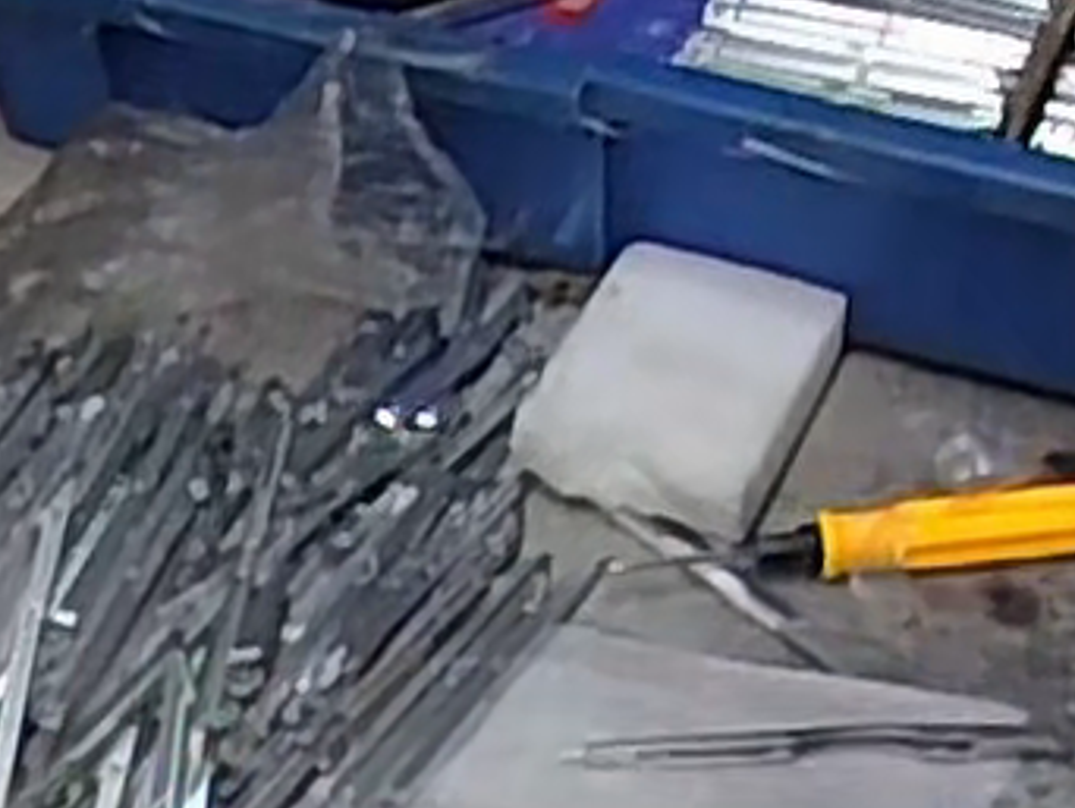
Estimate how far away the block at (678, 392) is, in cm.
56.0
